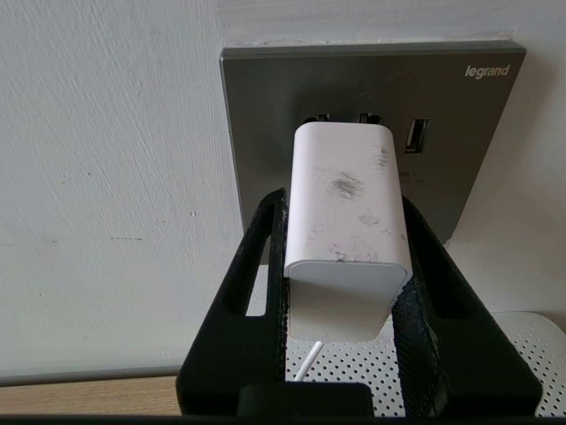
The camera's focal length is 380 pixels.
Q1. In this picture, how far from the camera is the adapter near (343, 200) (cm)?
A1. 9.0 cm

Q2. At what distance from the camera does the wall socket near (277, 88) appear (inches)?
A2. 4.4 in

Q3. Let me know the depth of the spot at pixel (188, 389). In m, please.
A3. 0.065 m

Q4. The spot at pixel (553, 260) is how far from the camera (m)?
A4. 0.195 m

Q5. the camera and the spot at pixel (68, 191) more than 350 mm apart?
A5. nope

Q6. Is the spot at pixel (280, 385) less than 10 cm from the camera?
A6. yep

